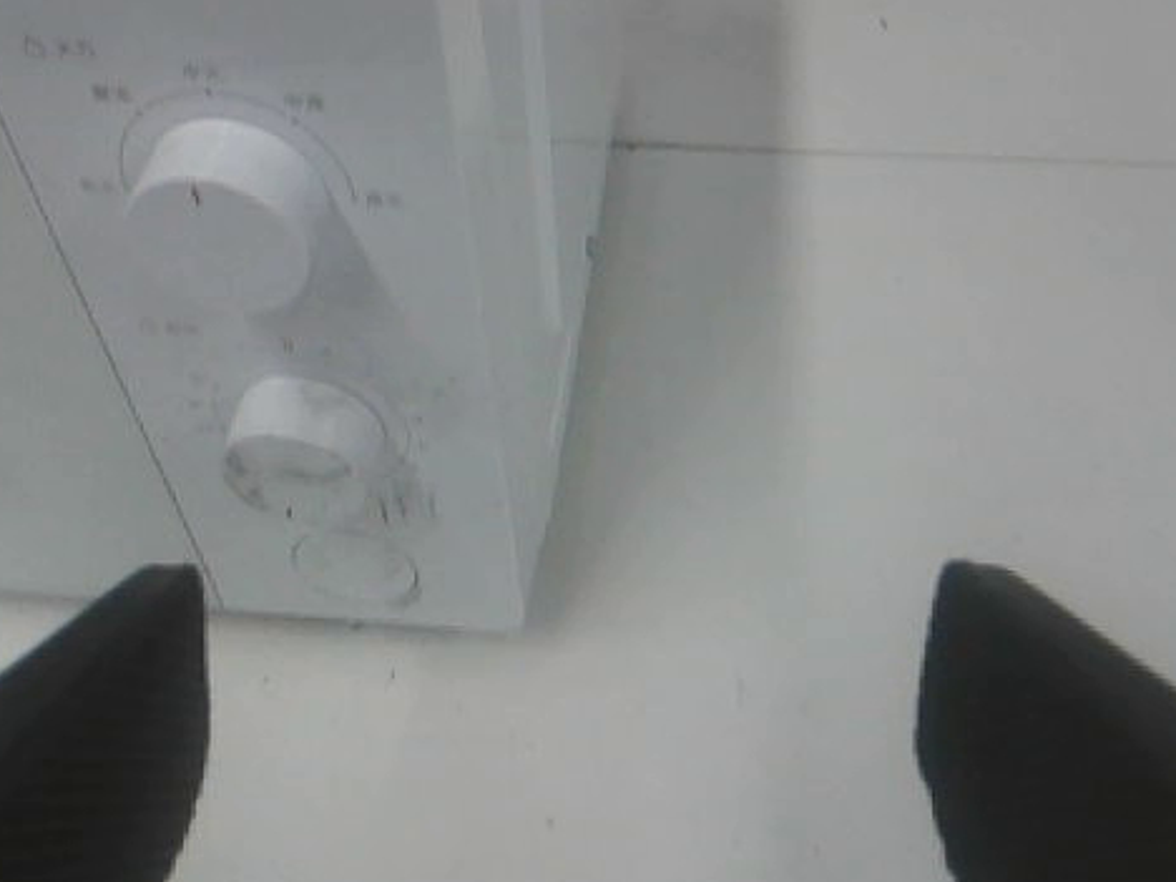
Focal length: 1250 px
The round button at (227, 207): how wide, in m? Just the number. 0.034
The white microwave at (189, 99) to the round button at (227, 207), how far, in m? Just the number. 0.023
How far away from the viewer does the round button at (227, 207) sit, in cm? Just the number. 24.0
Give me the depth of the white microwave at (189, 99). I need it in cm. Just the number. 24.4
